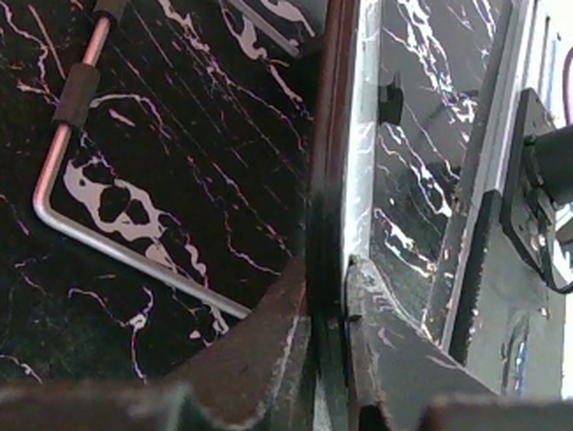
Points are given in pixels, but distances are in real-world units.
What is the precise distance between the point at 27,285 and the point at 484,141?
1.317 ft

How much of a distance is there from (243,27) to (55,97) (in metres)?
0.12

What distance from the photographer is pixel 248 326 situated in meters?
0.11

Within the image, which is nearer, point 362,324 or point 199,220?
point 362,324

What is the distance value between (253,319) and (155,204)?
6.48 inches

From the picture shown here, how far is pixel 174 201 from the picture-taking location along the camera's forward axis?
0.897ft

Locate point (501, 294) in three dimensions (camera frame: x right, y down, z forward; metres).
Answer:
(0.149, 0.055, 0.468)

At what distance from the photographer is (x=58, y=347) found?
22.1 centimetres

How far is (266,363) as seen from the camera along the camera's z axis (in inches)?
3.57

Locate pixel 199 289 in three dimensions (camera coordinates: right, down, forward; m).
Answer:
(-0.033, 0.028, 0.270)

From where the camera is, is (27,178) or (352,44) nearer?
(352,44)

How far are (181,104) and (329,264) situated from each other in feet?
0.64

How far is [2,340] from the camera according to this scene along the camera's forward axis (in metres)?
0.21

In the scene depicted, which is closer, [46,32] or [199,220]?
[46,32]

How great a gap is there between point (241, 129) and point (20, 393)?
0.28 m

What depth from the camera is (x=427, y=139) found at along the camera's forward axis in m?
0.46

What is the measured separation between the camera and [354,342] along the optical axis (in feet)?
0.33

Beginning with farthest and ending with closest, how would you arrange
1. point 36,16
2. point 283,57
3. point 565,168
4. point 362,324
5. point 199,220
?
1. point 565,168
2. point 283,57
3. point 199,220
4. point 36,16
5. point 362,324

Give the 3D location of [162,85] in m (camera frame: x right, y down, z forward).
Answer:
(-0.051, -0.054, 0.286)

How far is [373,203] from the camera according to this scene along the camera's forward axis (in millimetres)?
382

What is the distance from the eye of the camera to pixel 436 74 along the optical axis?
1.648 feet

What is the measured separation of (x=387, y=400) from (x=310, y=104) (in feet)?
0.98

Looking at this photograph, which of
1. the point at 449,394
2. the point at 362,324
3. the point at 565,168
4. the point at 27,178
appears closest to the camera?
the point at 449,394
